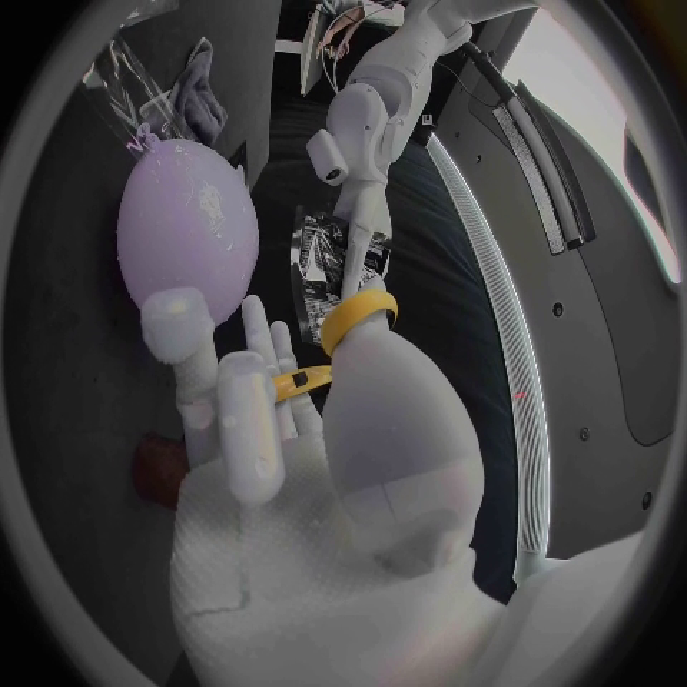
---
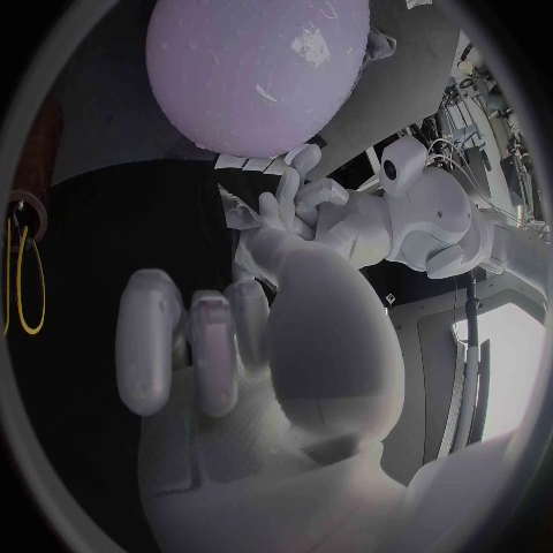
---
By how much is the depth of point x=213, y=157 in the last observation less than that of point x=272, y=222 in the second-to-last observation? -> 0.641 m.
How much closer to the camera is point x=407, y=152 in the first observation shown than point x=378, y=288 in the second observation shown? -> 0.640 m.
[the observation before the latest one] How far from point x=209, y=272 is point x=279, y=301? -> ~0.671 m.
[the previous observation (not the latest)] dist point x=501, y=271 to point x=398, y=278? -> ~0.960 m.
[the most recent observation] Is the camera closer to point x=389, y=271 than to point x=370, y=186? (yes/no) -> No.
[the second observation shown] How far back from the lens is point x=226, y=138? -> ~0.086 m.
